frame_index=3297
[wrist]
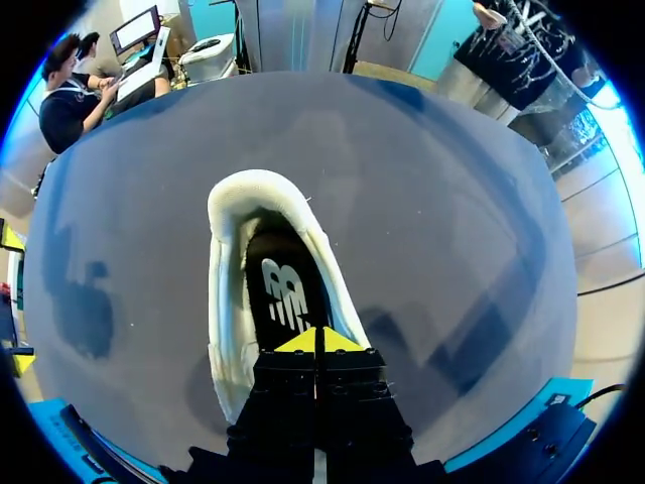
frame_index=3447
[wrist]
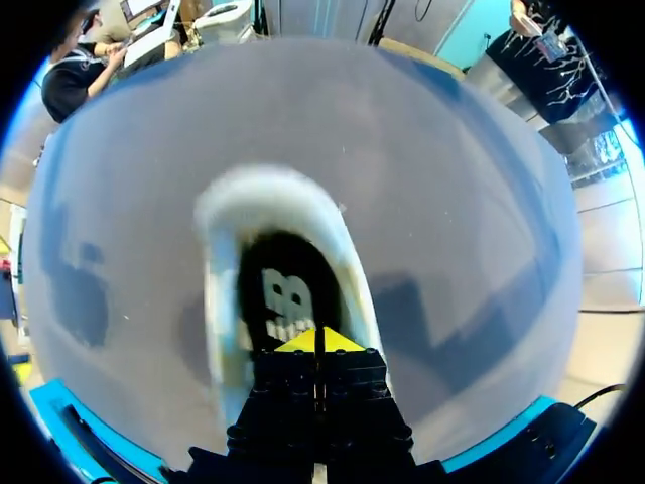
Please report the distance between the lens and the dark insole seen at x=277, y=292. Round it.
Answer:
Estimated at 12 centimeters.
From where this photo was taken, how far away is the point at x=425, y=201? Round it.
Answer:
19 centimeters, roughly.
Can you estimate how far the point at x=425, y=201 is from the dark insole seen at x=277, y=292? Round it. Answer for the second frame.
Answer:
16 centimeters or so.
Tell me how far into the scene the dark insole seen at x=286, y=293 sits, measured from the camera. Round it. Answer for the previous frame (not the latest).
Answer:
Roughly 12 centimeters from the viewpoint.
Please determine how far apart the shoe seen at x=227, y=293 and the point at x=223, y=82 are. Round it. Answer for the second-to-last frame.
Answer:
Roughly 36 centimeters in a straight line.
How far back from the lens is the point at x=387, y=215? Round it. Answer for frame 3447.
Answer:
Close to 18 centimeters.
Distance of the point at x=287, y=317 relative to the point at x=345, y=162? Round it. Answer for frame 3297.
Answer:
Somewhere around 18 centimeters.
